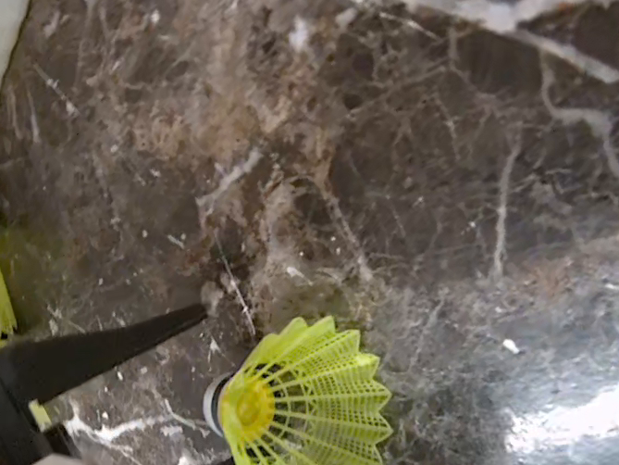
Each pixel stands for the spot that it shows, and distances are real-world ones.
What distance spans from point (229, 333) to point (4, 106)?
0.560ft

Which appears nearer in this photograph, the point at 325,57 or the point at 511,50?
the point at 511,50

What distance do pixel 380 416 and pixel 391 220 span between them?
2.69 inches

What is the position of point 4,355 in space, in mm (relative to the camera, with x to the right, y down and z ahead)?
(-104, 39, 207)

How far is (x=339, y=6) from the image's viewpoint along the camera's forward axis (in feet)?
0.656

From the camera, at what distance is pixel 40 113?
1.026 feet

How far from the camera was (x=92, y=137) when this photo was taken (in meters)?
0.291

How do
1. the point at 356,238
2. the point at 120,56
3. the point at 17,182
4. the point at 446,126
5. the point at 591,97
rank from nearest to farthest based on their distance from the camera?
the point at 591,97
the point at 446,126
the point at 356,238
the point at 120,56
the point at 17,182

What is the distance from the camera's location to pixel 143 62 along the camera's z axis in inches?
10.19

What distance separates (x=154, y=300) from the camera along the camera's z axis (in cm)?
29.4

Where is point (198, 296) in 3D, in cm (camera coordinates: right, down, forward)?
(-4.9, 2.8, 27.4)

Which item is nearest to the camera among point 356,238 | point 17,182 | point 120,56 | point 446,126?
point 446,126

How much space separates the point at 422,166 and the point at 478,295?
0.134ft

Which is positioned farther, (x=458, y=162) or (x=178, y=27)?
(x=178, y=27)

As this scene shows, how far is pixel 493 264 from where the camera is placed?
0.187m

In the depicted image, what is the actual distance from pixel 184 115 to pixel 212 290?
0.067 meters

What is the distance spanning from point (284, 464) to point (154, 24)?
16.1cm

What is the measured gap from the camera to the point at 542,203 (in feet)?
0.574

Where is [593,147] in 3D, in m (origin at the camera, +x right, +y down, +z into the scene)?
(0.072, -0.019, 0.165)

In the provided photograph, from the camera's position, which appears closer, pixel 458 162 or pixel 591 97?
pixel 591 97

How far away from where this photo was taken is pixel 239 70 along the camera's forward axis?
23.0cm

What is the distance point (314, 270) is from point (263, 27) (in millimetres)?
78

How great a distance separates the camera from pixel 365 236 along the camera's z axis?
0.213 metres
